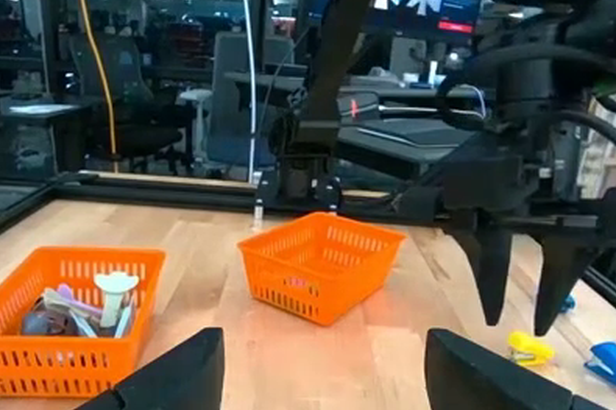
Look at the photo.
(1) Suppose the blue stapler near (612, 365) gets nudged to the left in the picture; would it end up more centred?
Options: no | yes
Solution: yes
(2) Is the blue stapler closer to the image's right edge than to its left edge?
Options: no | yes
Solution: yes
